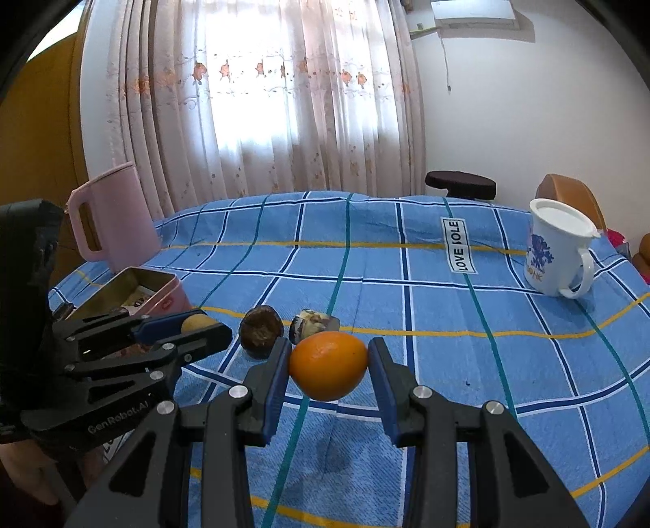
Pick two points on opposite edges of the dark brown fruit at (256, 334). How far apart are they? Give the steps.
Physical size ≈ 4.2 cm
Endpoints: (246, 351), (274, 309)
Size in pixels = √((274 - 246)² + (351 - 309)²) = 50 px
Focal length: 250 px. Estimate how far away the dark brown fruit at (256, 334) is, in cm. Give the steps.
Depth = focal length × physical size / size in pixels = 250 × 4.2 / 50 = 21.0 cm
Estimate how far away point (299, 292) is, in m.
0.274
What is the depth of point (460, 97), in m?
1.580
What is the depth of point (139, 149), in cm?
69.5
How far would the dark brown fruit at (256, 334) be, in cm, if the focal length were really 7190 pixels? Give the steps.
Depth = focal length × physical size / size in pixels = 7190 × 4.2 / 50 = 604.0 cm
